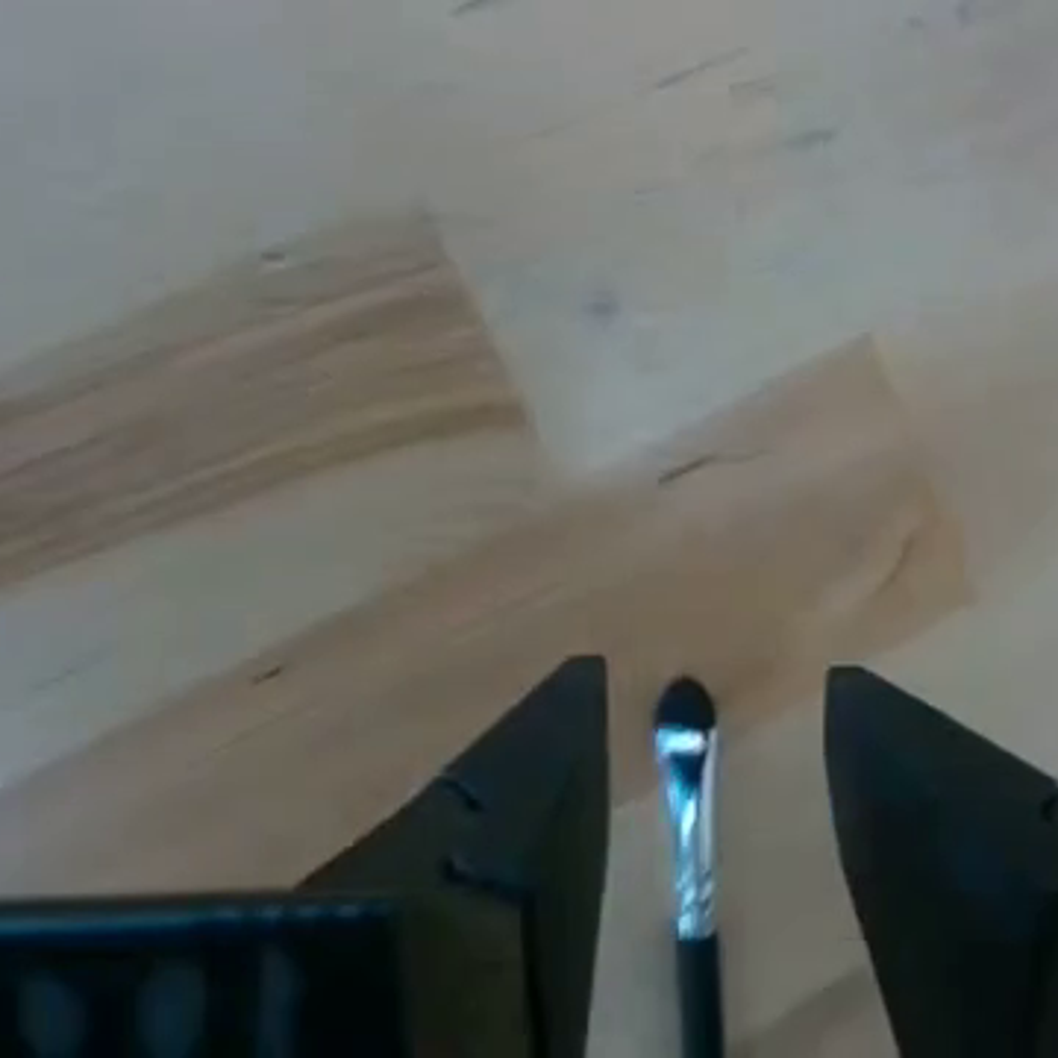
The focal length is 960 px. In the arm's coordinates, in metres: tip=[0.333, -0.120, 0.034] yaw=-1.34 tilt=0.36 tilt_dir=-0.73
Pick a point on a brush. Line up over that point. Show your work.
Brush: pixel (683, 709)
Spot straight below the gripper: (654, 643)
Gap right in the image ~ 0.003 m
Gap up in the image ~ -0.009 m
Image right, in the arm's axes = (cos(yaw), sin(yaw)) = (cos(-1.34), sin(-1.34)) = (0.229, -0.973)
Image up, in the arm's axes = (-sin(yaw), cos(yaw)) = (0.973, 0.229)
Move = gap right * image right + gap up * image up = 0.003 * (0.229, -0.973) + (-0.009) * (0.973, 0.229) = (-0.008, -0.005) m
Target = tip + move = (0.333, -0.120) + (-0.008, -0.005) = (0.325, -0.125) m
Distance to move = sqrt((-0.008)**2 + (-0.005)**2) = 0.009 m
Already lined up (within 0.02 m)? 0.009 < 0.02, so yes
